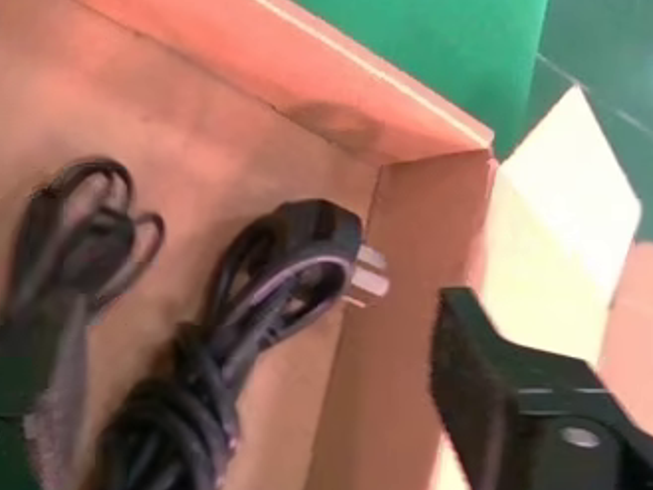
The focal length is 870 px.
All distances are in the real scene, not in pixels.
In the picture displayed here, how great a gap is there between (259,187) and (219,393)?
0.076m

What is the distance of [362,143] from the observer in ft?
1.055

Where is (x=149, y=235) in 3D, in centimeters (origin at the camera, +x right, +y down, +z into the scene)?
(-5.6, -0.3, 26.8)

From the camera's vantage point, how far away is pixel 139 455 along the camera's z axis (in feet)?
0.830

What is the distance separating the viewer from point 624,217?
0.434 m

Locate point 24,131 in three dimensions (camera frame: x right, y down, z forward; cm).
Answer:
(-8.7, -3.3, 24.3)

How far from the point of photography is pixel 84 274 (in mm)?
244

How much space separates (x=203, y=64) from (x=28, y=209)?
7.9cm

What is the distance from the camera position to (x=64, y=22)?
0.254m

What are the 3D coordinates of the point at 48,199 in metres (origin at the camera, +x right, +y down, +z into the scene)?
(-0.079, -0.013, 0.240)

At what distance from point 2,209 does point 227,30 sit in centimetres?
8.5

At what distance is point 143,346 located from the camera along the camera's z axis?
10.39 inches

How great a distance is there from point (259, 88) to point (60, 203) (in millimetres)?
85

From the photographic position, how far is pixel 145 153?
27.0cm

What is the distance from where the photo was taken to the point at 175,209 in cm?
27.6

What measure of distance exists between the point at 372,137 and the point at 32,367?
0.208 meters

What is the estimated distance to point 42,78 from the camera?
24.8cm
